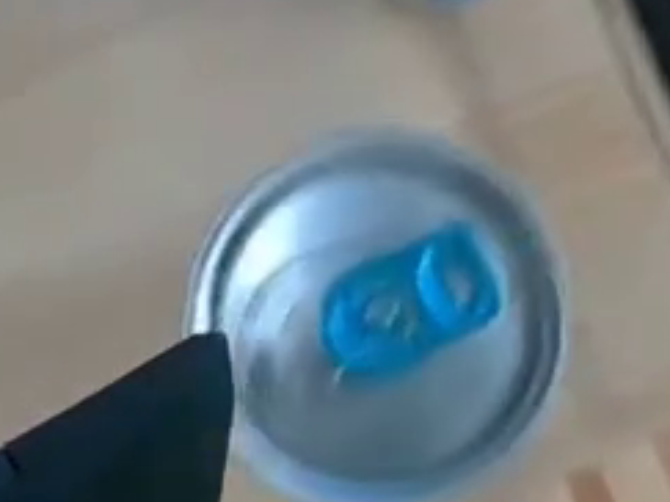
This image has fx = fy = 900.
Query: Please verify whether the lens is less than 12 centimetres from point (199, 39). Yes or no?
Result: No.
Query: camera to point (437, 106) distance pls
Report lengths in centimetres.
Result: 26.6 centimetres.
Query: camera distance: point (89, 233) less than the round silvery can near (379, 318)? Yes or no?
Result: No.
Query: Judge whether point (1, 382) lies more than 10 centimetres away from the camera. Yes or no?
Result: Yes.
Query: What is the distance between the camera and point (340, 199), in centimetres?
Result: 12.6 centimetres.
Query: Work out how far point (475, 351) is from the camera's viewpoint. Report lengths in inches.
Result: 4.9 inches.
